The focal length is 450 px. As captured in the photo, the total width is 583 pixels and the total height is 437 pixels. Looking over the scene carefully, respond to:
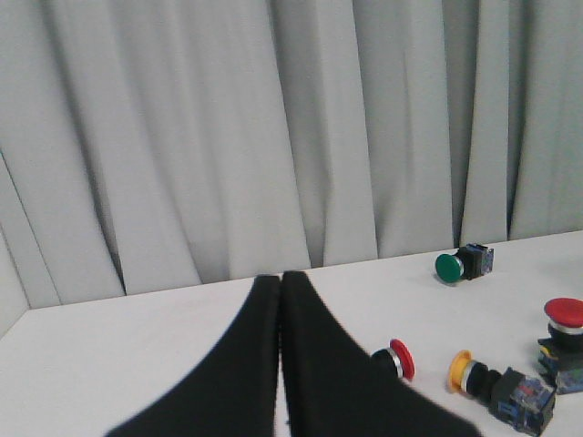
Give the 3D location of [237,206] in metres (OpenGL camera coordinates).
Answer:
(-0.077, -0.011, -0.625)

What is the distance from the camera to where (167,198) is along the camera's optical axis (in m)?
0.614

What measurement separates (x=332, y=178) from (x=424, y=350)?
25.5 centimetres

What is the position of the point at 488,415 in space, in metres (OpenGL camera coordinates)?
(0.161, -0.178, -0.370)

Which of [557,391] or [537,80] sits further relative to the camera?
[537,80]

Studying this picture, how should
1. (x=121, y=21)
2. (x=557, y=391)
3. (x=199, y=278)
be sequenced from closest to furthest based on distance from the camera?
(x=557, y=391) → (x=121, y=21) → (x=199, y=278)

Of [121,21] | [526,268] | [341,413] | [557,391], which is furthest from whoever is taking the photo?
[526,268]

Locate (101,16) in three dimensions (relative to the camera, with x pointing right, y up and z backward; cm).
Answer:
(-22.3, 21.3, -52.8)

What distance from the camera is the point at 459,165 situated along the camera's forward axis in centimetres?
65.1

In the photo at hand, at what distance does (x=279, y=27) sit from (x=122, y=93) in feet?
0.701

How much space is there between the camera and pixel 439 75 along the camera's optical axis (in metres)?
0.592

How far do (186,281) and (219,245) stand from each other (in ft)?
0.230

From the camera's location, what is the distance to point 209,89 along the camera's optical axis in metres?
0.573

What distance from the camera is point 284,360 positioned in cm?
10.3

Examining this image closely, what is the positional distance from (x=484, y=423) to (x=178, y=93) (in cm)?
48.6

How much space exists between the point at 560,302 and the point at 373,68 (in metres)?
0.355

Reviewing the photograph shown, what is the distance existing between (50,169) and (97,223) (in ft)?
0.305

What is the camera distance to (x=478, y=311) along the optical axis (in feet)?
1.689

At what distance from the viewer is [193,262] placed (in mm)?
649

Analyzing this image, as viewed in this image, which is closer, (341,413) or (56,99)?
(341,413)

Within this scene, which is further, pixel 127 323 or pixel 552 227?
pixel 552 227

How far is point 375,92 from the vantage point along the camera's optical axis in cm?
60.4

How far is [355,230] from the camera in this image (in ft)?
2.132
